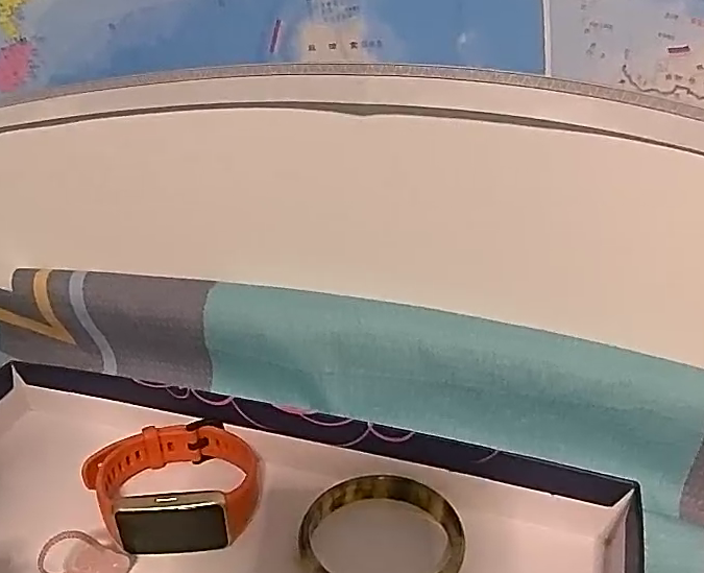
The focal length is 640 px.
> Say the depth of the surface at [69, 86]. Measure in centimetres. No need to be exact. Tell me briefly.
The surface at [69, 86] sits 32 centimetres from the camera.
> Estimate depth: the surface at [226, 21]. Measure in centimetres. No need to be exact. Use a full sentence.
The surface at [226, 21] lies at roughly 28 centimetres from the camera.
> What distance separates the surface at [11, 406] from the camera, in centimetres? No need to be exact. Use a full sentence.
The camera is separated from the surface at [11, 406] by 29 centimetres.
> quick check: the surface at [307, 508] or the surface at [528, 324] closer to cam? Use a full sentence.
The nearer to the camera, of the surface at [307, 508] and the surface at [528, 324], is the surface at [307, 508].
> Give the depth of the surface at [699, 506] relative to the camera. Measure in centimetres. No need to be exact. Use a full sentence.
From the viewpoint of this photo, the surface at [699, 506] is 26 centimetres away.
> From the camera, how far is the surface at [23, 323], in centimetres? No need to be exact. Use a full sentence.
The z-distance from the camera to the surface at [23, 323] is 37 centimetres.
> I'd like to know the distance between the surface at [528, 324] and the surface at [226, 21]. Measure in centimetres. No need to be exact. Use a full sentence.
The direct distance between the surface at [528, 324] and the surface at [226, 21] works out to 19 centimetres.
